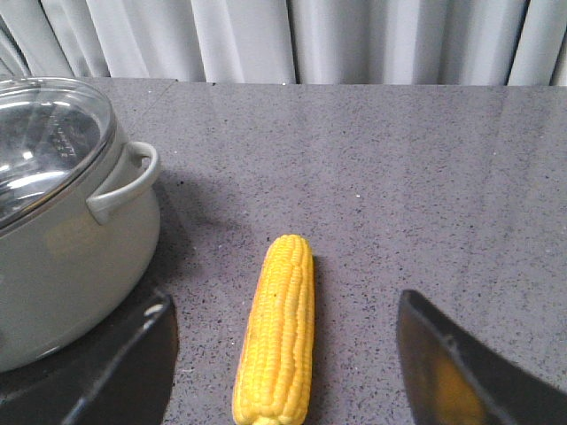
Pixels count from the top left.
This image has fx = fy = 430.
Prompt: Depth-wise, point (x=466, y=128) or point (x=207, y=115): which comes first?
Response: Comparing point (x=466, y=128) with point (x=207, y=115), the nearer to the camera is point (x=466, y=128).

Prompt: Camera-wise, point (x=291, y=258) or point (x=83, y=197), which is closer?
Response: Checking point (x=291, y=258) against point (x=83, y=197), the one with less depth is point (x=83, y=197).

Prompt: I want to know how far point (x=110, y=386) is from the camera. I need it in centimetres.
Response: The estimated depth of point (x=110, y=386) from the camera is 7.5 cm.

